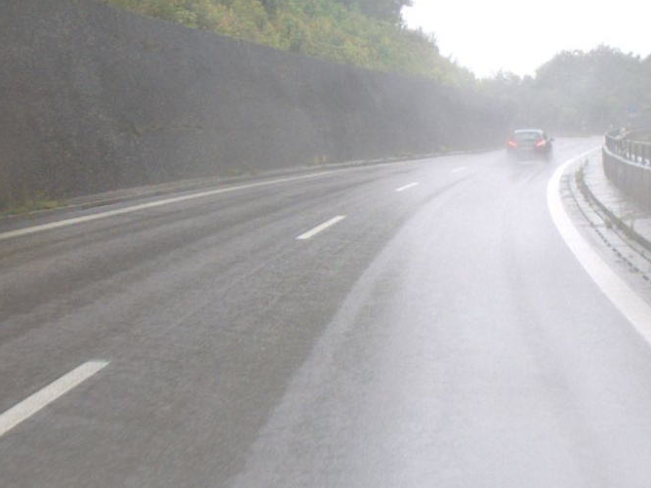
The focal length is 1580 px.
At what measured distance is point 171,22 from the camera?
48706mm

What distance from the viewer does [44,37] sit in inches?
1296

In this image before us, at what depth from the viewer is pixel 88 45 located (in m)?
36.3

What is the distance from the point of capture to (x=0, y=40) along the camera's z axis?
29949mm

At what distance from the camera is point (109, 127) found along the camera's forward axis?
35668mm

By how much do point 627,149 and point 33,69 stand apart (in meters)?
13.2

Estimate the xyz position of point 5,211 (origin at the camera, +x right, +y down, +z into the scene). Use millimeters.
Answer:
(-5152, -520, 26039)

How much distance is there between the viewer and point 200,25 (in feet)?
188

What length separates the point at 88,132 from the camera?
110 feet

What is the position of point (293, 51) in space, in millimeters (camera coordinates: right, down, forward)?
(-1390, -8067, 69022)

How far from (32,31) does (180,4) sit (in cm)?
2592

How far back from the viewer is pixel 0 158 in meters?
27.8

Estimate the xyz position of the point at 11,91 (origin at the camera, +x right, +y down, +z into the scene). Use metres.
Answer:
(-5.81, -2.72, 29.72)

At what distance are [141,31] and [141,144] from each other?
214 inches

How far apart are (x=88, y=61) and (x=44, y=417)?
27.7 metres

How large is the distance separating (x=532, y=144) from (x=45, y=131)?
121 ft

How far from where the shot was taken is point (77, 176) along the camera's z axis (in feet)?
104
